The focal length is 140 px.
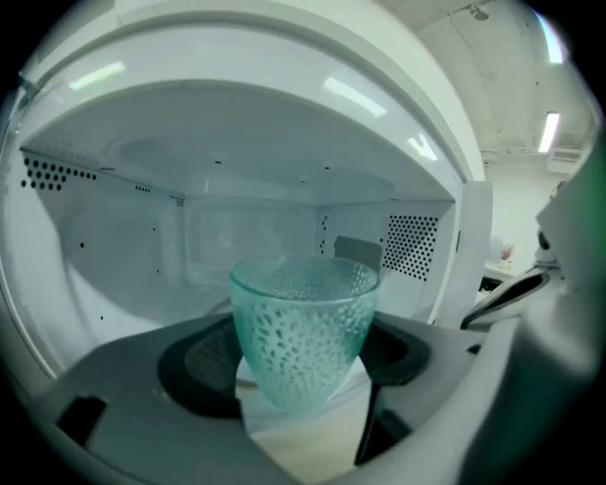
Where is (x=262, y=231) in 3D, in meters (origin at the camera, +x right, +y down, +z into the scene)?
(-0.081, -0.022, 0.284)

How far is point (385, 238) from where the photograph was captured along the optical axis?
15.8cm

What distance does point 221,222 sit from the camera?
0.826ft

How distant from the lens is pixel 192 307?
18.2 centimetres

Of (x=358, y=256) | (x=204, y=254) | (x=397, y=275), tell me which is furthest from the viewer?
(x=204, y=254)

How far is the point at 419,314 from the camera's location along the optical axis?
0.114 meters

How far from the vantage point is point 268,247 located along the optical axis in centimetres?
29.4

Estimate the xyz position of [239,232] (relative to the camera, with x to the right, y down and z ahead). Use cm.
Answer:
(-12.5, -1.9, 26.8)

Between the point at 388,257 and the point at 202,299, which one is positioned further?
the point at 202,299

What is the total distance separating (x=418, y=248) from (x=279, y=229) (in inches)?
9.53

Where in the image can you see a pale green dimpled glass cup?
(303,323)

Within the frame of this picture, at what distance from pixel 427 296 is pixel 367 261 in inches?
3.38

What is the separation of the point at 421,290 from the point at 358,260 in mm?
95

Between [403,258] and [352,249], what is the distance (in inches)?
3.24

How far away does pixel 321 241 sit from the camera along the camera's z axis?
293mm

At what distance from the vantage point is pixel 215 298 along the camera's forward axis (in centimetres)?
21.9

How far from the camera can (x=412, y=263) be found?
0.129 metres

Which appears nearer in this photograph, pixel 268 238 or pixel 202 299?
pixel 202 299
